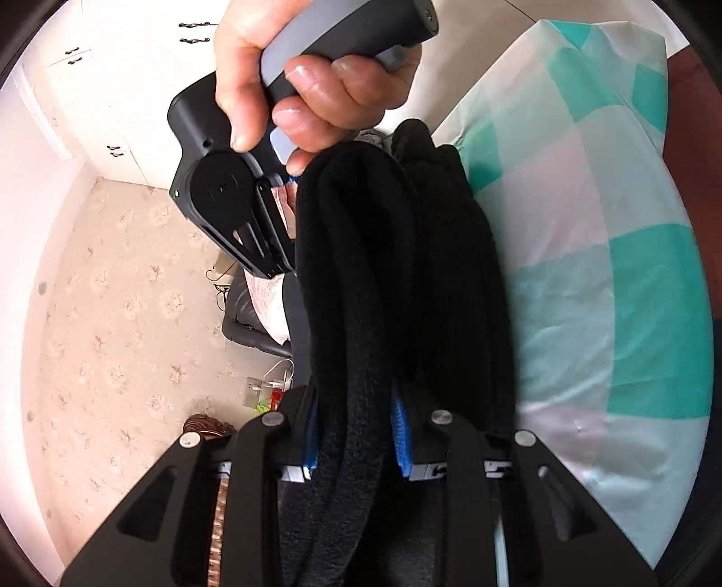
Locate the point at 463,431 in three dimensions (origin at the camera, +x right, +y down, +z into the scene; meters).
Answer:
(0.030, 0.039, 0.070)

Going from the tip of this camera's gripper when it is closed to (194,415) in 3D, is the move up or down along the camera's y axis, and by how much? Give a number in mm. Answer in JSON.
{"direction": "down", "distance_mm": 612}

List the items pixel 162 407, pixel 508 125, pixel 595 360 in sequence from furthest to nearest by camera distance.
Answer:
1. pixel 162 407
2. pixel 508 125
3. pixel 595 360

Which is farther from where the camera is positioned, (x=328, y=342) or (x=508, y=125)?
(x=508, y=125)

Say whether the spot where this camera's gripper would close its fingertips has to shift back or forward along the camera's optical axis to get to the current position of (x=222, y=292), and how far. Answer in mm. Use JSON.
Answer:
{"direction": "forward", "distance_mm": 1240}

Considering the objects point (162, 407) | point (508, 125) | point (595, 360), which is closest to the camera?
point (595, 360)

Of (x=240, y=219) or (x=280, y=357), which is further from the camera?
(x=280, y=357)

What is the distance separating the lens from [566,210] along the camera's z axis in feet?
0.262

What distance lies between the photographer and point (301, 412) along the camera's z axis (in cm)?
8.3

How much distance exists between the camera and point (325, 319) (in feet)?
0.306

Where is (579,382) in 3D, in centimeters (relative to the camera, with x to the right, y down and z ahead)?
(6.9, 2.7, 6.5)

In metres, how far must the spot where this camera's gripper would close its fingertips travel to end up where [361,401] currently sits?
0.045

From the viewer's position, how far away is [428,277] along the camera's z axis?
0.110m

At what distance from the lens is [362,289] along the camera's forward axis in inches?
3.72

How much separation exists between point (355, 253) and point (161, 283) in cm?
168.0

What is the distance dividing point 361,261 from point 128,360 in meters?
1.739

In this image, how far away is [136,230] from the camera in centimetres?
133.3

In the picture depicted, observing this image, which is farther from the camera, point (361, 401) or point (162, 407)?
point (162, 407)

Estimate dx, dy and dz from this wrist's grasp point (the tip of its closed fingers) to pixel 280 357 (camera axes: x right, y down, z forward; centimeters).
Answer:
(-40.5, 27.4, 123.0)

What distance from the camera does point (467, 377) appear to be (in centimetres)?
9.8

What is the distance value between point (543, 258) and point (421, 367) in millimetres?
63

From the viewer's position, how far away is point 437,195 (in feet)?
0.399

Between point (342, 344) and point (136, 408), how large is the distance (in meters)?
1.742

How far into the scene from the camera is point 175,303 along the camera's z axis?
1.330 m

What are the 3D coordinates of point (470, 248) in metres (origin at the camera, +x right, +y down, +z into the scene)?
(0.048, -0.021, 0.113)

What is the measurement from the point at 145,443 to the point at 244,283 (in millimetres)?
1163

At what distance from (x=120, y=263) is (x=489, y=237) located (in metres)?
1.944
